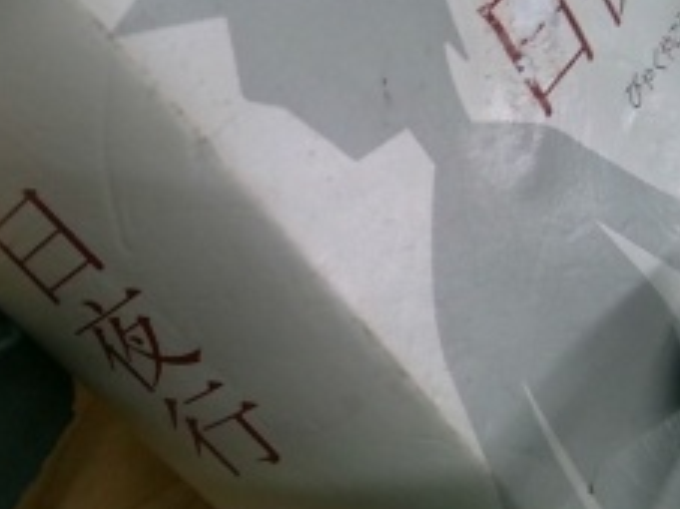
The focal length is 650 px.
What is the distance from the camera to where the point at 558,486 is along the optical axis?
0.069 m

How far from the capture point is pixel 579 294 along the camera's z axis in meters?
0.078

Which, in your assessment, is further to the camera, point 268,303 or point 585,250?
point 585,250

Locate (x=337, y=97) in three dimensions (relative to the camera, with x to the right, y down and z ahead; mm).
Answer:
(0, -15, 61)

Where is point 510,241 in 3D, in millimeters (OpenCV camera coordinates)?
(19, -2, 72)

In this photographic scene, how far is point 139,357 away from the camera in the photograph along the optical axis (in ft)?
0.207

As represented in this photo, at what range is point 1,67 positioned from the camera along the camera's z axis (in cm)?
5.1

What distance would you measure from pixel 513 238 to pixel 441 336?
0.053ft

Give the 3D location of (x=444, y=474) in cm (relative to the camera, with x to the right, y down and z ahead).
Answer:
(1.0, 2.1, 6.3)

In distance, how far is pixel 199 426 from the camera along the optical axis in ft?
0.219

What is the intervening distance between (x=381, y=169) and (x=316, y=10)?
0.016m

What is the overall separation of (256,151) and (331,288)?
0.014 metres

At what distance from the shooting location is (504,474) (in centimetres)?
6.5

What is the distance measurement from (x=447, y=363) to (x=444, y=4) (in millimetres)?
40

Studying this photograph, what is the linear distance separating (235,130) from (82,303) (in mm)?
23

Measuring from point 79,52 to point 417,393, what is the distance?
0.136 ft

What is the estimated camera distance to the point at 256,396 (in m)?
0.062

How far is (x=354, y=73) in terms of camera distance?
6.3 centimetres

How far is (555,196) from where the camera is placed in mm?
78

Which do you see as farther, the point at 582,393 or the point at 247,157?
the point at 582,393
